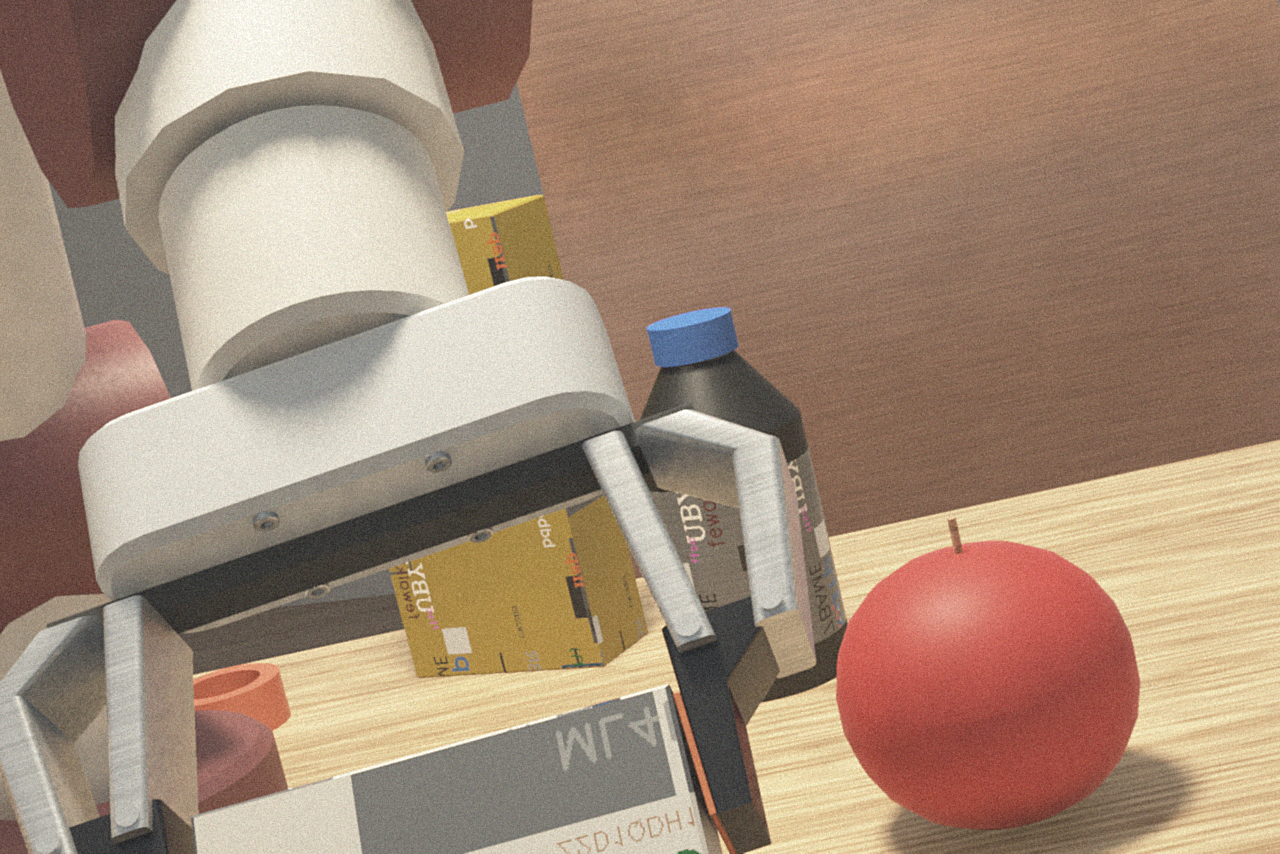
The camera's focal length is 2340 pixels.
Tell me the distance between the camera and the spot at pixel (1259, 630). A rough figure will do. Use a full sentence.
The spot at pixel (1259, 630) has a depth from the camera of 30 in.

How much greater is the camera distance to the spot at pixel (1087, 770) than to the spot at pixel (169, 732)? A rough figure will do. Use a full sentence.
The extra depth of the spot at pixel (1087, 770) over the spot at pixel (169, 732) is 8 in.

From where this photo was taken, how far away is the spot at pixel (937, 138)? A rough figure will do. Use a full sentence.
Looking through the camera, the spot at pixel (937, 138) is about 74 in away.

How far from the camera would you say the spot at pixel (1250, 785) is? A rough figure will do. Tell me briefly.
The spot at pixel (1250, 785) sits 25 in from the camera.

Depth estimate for the spot at pixel (1096, 638), please. A rough figure will do. Use a full sentence.
By my estimate, the spot at pixel (1096, 638) is 25 in from the camera.

